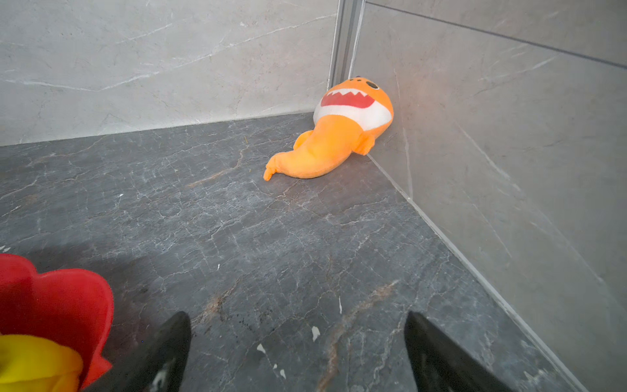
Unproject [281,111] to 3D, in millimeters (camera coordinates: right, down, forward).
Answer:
(-49, -175, 487)

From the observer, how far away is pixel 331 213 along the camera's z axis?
0.951ft

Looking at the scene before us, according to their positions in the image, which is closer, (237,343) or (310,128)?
(237,343)

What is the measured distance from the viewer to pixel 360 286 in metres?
0.225

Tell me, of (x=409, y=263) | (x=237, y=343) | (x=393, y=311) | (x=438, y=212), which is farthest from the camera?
(x=438, y=212)

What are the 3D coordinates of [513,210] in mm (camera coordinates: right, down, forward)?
(236, 15, 245)

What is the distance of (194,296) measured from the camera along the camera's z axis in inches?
8.24

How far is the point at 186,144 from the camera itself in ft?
1.216

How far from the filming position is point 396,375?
178mm

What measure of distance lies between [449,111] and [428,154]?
6.0cm

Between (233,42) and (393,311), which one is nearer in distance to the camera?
(393,311)

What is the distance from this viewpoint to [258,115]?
47.4cm

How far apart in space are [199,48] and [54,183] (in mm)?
280

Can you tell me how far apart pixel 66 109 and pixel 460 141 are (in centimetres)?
60.3

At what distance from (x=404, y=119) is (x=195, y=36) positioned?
1.197 ft

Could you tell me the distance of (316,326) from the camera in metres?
0.198

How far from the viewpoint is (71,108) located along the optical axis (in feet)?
1.191

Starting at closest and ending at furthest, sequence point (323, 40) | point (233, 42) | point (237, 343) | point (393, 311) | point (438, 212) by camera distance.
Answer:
point (237, 343) → point (393, 311) → point (438, 212) → point (233, 42) → point (323, 40)

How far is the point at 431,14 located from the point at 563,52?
155mm

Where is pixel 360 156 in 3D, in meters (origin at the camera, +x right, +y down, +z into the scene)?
(0.099, -0.063, 0.378)

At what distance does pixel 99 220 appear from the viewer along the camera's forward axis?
25.9cm

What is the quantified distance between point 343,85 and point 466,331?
32.2 cm
